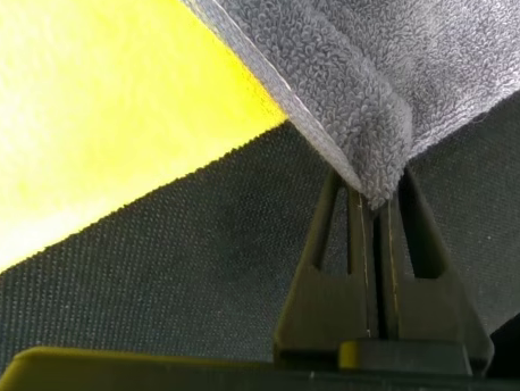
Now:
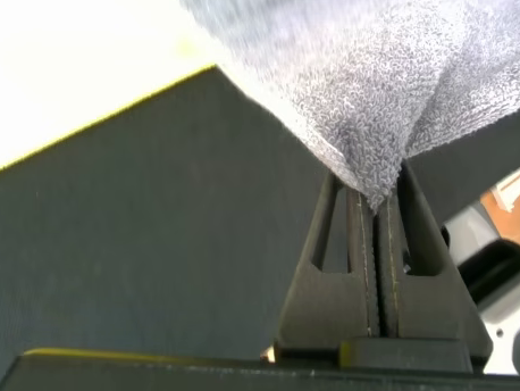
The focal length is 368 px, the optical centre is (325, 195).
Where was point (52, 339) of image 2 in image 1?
out of view
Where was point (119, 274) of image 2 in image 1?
out of view
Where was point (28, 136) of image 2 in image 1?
out of view
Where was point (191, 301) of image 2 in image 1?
out of view
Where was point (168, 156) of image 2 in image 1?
[102, 337]
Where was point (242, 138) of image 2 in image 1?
[244, 284]
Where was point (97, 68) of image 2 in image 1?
out of view
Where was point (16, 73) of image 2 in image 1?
out of view
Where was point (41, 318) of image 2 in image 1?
out of view
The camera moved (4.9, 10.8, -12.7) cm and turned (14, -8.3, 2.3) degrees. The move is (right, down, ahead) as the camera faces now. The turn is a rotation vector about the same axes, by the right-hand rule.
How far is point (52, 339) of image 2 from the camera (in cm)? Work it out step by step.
In image 1: out of view, so can't triangulate
Estimated depth ≈ 24.0 cm
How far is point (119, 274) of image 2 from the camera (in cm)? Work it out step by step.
In image 1: out of view, so can't triangulate
Estimated depth ≈ 24.7 cm
